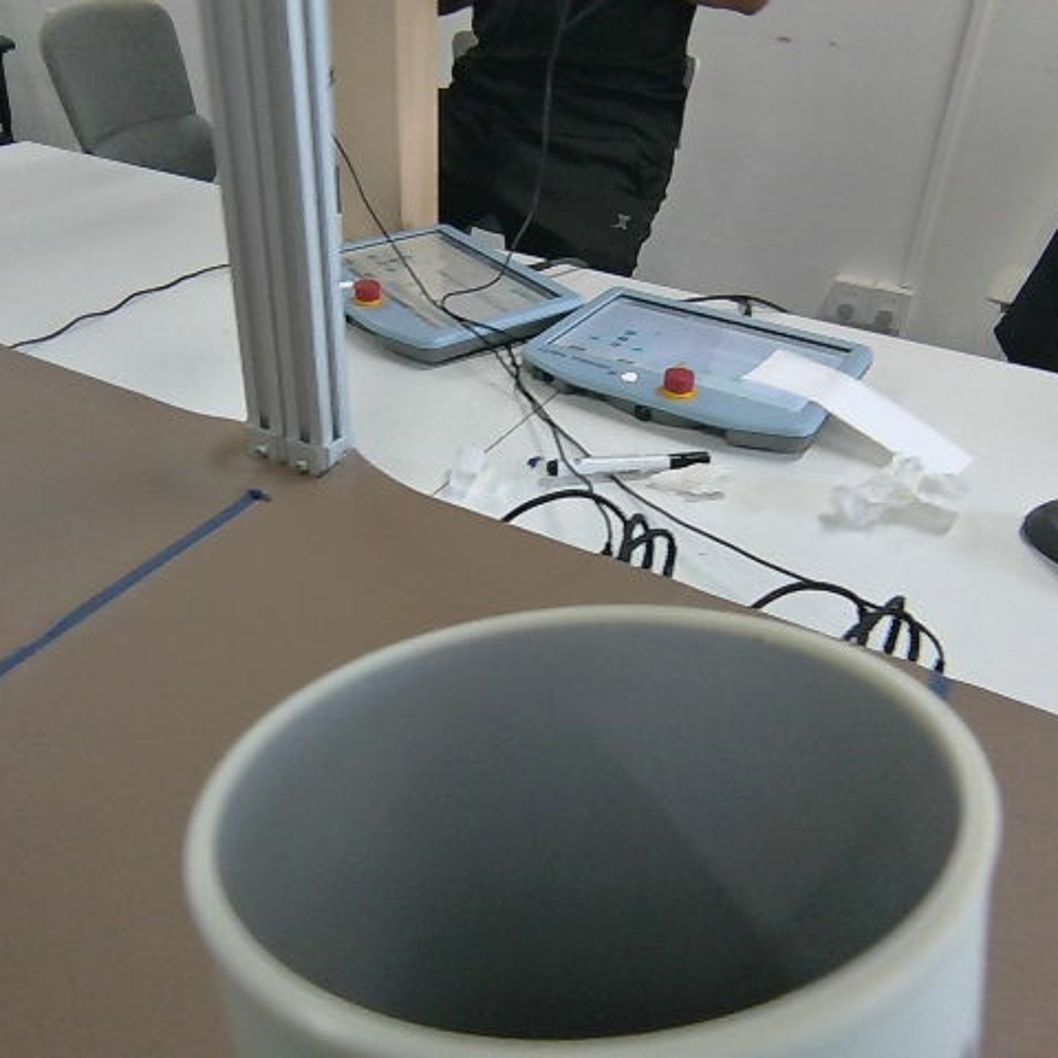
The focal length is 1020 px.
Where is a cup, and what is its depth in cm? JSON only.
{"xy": [583, 832], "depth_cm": 14.6}
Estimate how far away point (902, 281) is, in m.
2.27
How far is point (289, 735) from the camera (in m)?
0.13
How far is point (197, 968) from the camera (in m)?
0.38
